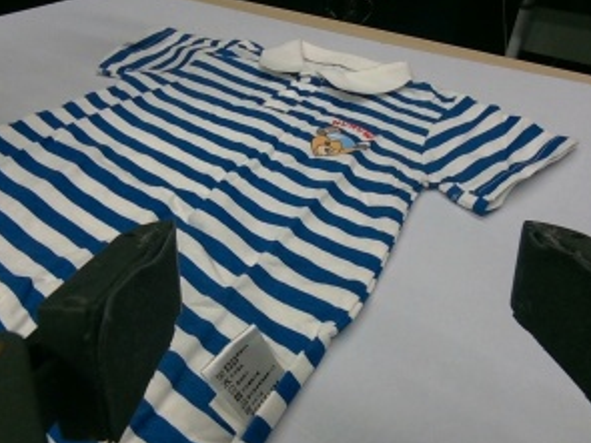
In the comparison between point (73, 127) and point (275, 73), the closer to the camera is point (73, 127).
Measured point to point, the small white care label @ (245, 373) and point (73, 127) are 241 millimeters apart.
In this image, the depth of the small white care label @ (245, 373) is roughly 153 millimeters.
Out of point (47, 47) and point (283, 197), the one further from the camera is point (47, 47).
